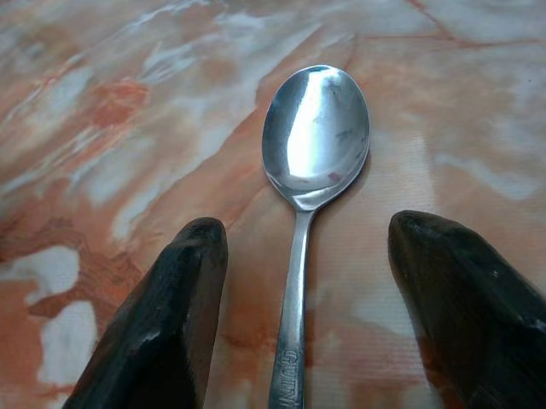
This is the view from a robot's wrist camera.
Less than 5 centimeters from the camera: is that where pixel <41, 384> is? (Y/N) Answer: N
Pixel <86, 196> and the steel spoon at <316, 136>: which is further from the camera? Reply in plain English. Answer: Looks like pixel <86, 196>.
What's the depth of pixel <78, 307> in this frame? Reply in plain English. Answer: Pixel <78, 307> sits about 12.6 centimeters away.
Depth-wise, pixel <100, 29> or pixel <91, 179>: which comes first? Reply in plain English. Answer: Pixel <91, 179>, I think.
How distant is the steel spoon at <316, 136> from pixel <41, 384>? Reply in plain English. Answer: ~12.9 centimeters
